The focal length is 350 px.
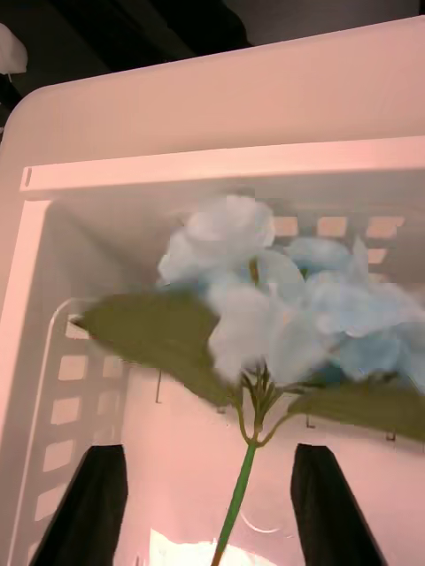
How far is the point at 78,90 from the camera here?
35.1cm

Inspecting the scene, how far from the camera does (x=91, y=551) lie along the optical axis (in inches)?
3.05

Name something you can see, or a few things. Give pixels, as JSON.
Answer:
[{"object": "blue flower", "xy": [266, 309]}]

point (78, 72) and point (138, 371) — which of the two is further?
point (78, 72)

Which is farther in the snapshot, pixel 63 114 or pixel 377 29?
pixel 63 114

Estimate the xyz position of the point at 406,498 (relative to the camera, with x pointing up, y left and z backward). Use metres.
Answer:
(-0.127, -0.116, -0.202)

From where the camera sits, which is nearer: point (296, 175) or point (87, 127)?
point (296, 175)

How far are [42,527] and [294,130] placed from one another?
0.32 m

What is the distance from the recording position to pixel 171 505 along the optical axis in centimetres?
23.9

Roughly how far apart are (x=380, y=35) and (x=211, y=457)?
13.55 inches

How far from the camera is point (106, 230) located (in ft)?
0.71

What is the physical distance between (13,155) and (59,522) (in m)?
0.38

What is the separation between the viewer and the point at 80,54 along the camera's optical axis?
1.36 metres

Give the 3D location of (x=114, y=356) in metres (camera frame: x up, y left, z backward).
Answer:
(-0.053, 0.069, -0.250)

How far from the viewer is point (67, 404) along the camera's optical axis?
0.21 m

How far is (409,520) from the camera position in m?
0.20

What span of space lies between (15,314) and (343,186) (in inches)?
6.68

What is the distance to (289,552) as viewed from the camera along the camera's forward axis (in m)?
0.21
